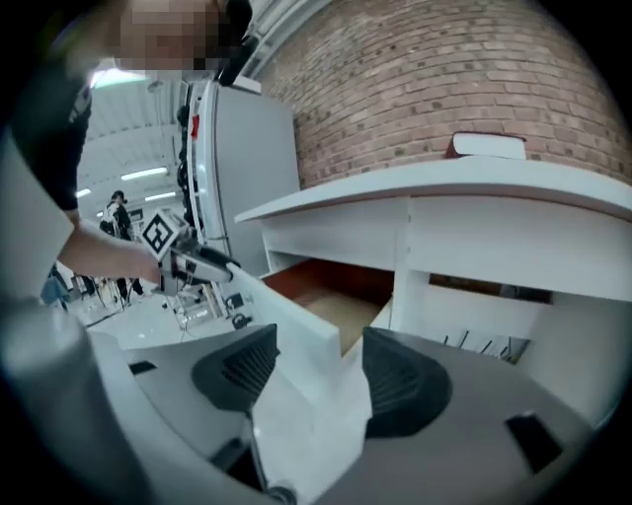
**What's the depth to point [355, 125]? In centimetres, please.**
60.9 centimetres

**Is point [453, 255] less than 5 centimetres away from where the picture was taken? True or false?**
false

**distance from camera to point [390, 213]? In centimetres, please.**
14.4 centimetres

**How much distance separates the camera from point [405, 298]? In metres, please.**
0.160 metres

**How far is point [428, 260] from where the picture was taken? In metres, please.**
0.131 metres

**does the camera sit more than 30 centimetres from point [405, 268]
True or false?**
false

